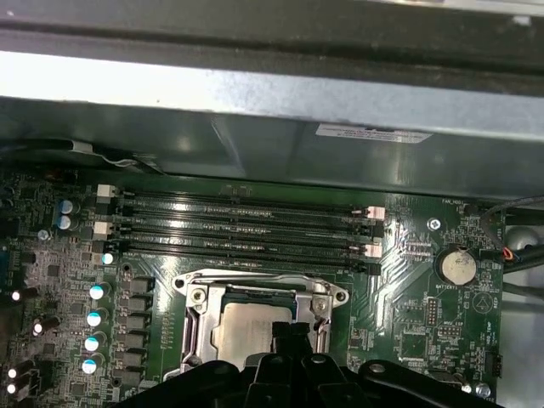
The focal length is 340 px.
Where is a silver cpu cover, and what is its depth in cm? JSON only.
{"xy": [223, 329], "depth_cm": 18.8}
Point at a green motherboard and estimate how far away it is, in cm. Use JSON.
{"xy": [123, 233], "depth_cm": 19.0}
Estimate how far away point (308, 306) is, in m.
0.19
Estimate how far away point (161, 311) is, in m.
0.20
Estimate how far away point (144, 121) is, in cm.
11.2
